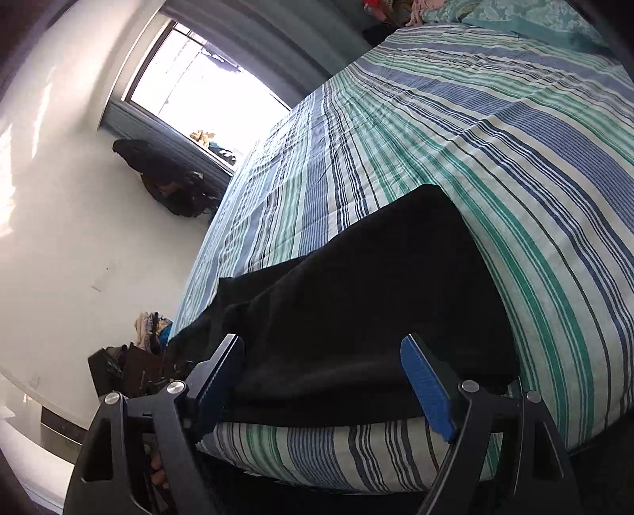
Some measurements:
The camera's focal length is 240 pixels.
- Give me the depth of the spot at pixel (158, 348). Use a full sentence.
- The distance between the lens and the spot at pixel (158, 348) is 138.3 centimetres.
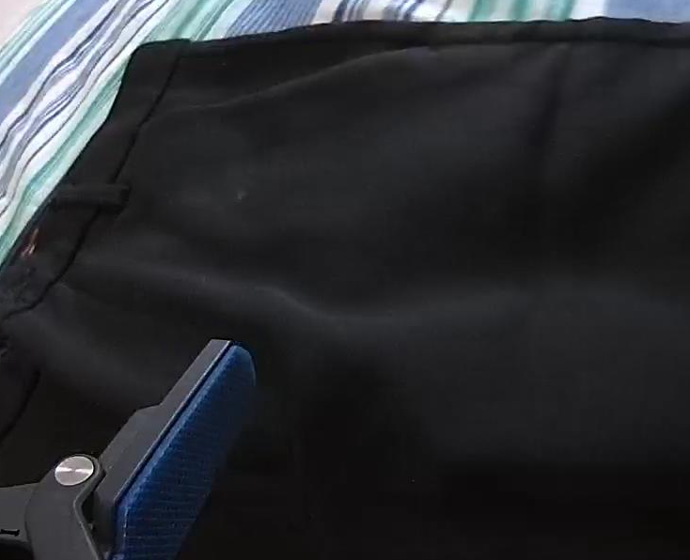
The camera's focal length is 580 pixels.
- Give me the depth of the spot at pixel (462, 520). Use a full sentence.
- The distance between the lens and the spot at pixel (462, 520) is 12.8 centimetres.
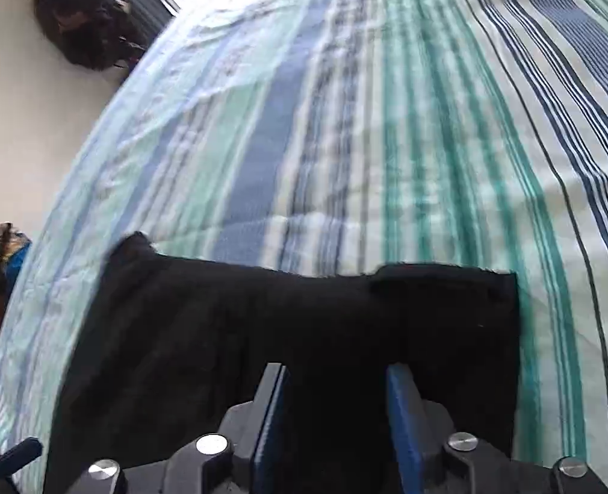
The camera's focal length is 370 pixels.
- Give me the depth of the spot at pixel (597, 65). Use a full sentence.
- The distance between the lens and the spot at pixel (597, 65) is 19.2 centimetres.
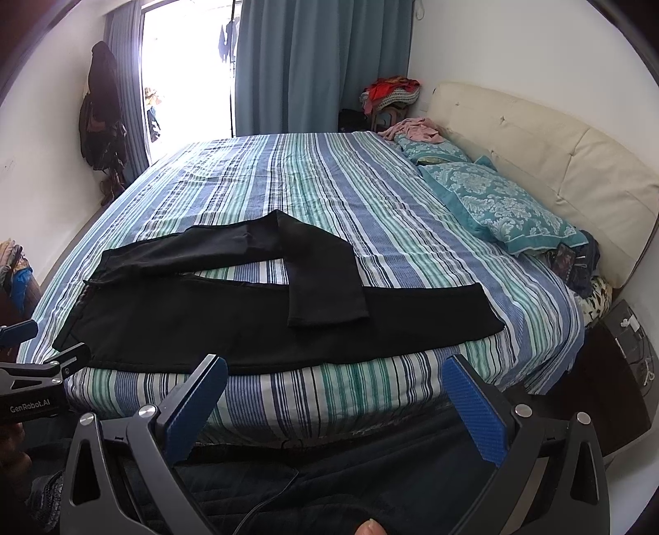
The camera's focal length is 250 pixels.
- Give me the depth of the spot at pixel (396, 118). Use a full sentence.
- The distance between the lens and the spot at pixel (396, 118) is 205.2 centimetres.
